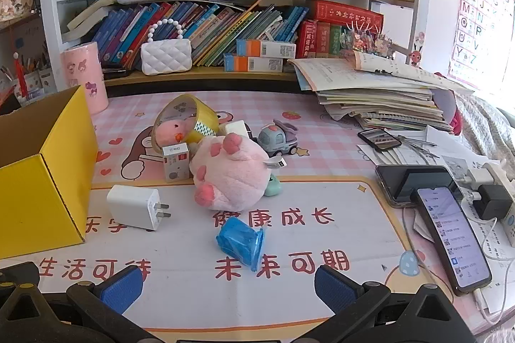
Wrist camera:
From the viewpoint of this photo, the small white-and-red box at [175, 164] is 31 cm away.
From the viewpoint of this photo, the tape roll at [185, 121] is 34 cm away.
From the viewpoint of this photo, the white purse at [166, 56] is 56 cm away.
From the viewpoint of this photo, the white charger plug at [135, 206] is 26 cm away.
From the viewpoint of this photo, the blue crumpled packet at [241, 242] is 24 cm away.
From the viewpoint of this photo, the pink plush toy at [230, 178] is 26 cm away.
